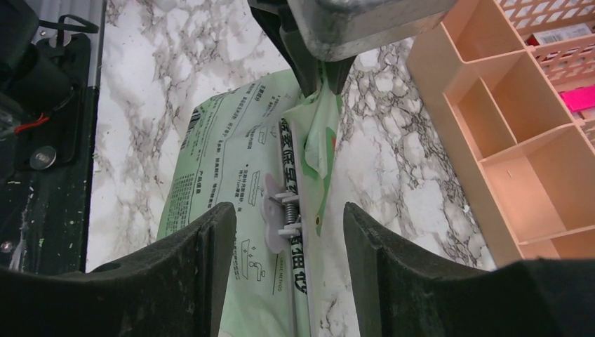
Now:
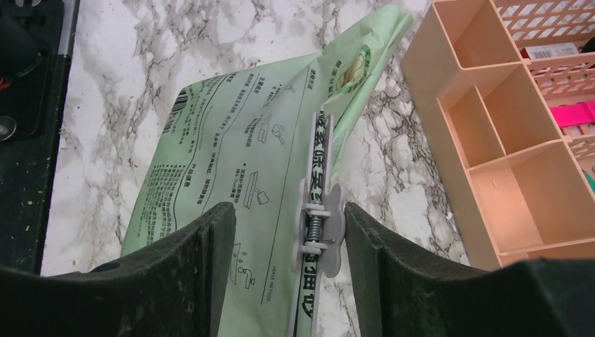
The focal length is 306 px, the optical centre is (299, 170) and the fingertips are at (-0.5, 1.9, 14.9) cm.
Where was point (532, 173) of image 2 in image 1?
[547, 159]
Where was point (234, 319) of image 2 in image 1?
[250, 312]
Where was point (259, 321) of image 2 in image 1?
[272, 311]
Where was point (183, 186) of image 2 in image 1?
[195, 193]
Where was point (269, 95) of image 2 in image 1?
[269, 104]
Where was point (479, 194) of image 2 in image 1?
[494, 185]
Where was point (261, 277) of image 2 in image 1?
[270, 269]
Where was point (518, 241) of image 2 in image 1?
[538, 230]
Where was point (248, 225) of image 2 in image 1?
[255, 221]
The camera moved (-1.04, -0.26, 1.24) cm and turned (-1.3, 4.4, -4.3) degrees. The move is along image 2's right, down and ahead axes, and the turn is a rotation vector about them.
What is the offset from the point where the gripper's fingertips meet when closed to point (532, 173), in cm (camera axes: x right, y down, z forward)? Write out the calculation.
Same point in image 1: (547, 159)
Lens distortion: small
Without the rotation = (547, 159) rotated by (1.3, -4.4, 4.3) degrees = (511, 170)
Parallax in x = 511 - 532 = -21 px
Pixels from centre = 511 - 299 = 212 px
Depth = (focal length · move right - pixels from centre · move ahead) / parallax = (306 · (-1.04) - 212 · 1.24) / (-21) = (-318.24 - 262.88) / (-21) = -581.12 / (-21) = 27.7 cm
Right of the camera ≈ 21.4 cm
Down from the camera ≈ 0.3 cm
From the fingertips = (right, down, depth) - fingertips = (21.4, 0.3, 27.7) - (-0.5, 1.9, 14.9) = (21.9, -1.6, 12.8) cm
Between the fingers? no
